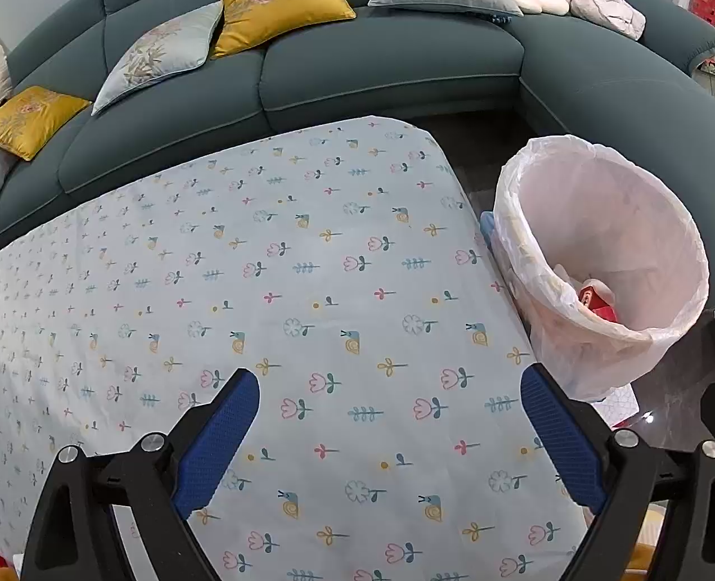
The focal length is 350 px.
More than 19 in between the camera and pixel <104, 341>? Return a boolean. False
More than 5 in between the camera and pixel <122, 442>? Return a boolean. True
More than 20 in between the camera and pixel <648, 184>? Return a boolean. False
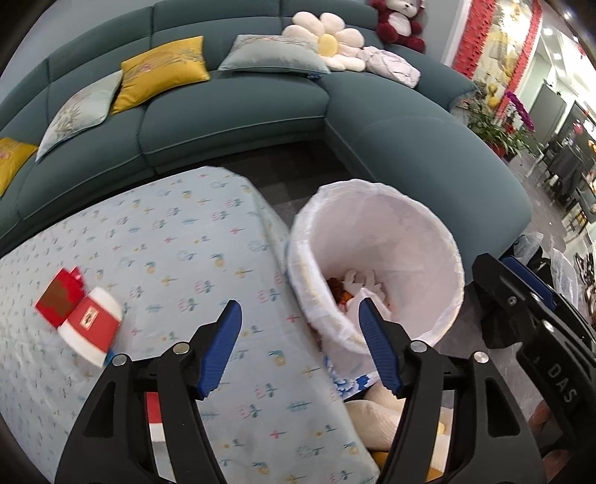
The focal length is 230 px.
More than 60 in between the camera and pixel <476, 330>? Return a boolean. False
More than 30 in between the camera and pixel <281, 196>? Return a boolean. True
More than 53 in between the camera and pixel <133, 149>? Return a boolean. False
